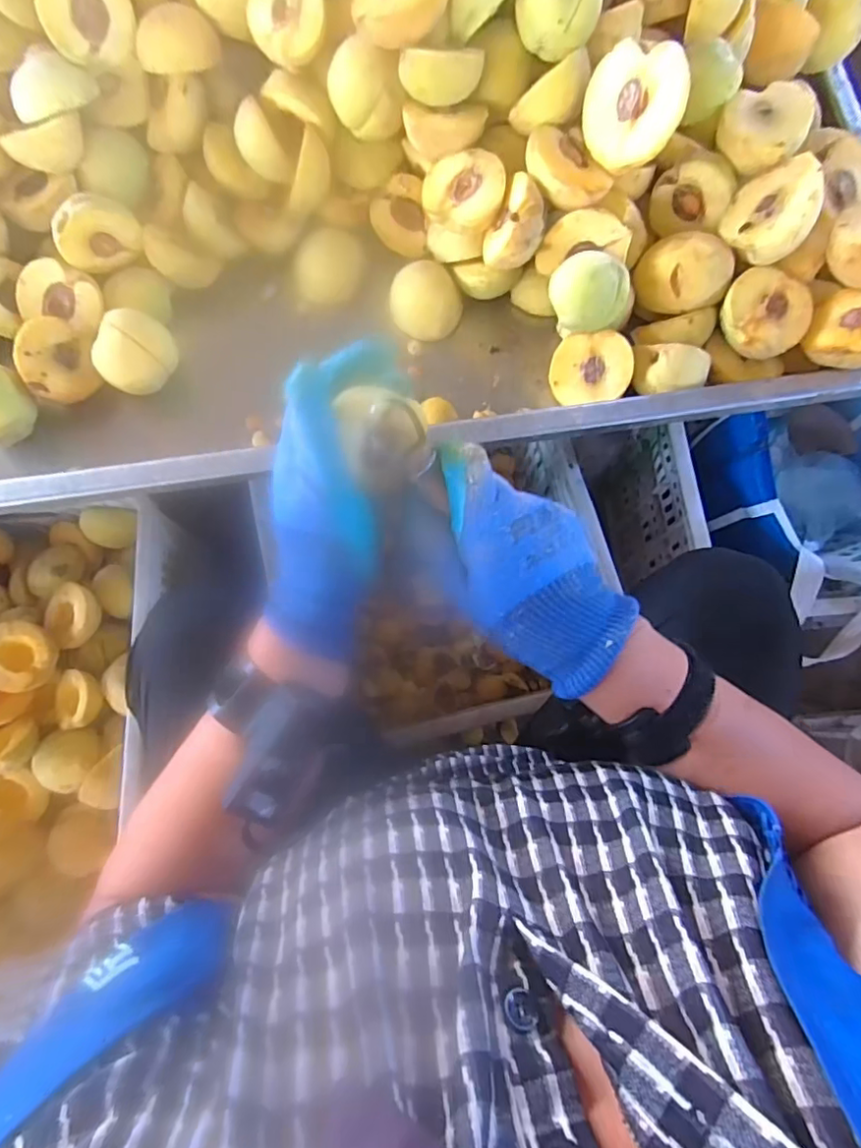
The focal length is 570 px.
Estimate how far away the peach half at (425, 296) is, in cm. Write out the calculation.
Edges: (425, 260), (425, 343)
Physical span ≈ 7.8 cm
Apparent span = 343 − 260 = 83 px
Depth = focal length × physical span / apparent span = 570 × 7.8 / 83 = 53.6 cm
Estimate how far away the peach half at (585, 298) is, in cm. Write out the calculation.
Edges: (591, 249), (591, 334)
Physical span ≈ 7.0 cm
Apparent span = 334 − 249 = 85 px
Depth = focal length × physical span / apparent span = 570 × 7.0 / 85 = 46.9 cm
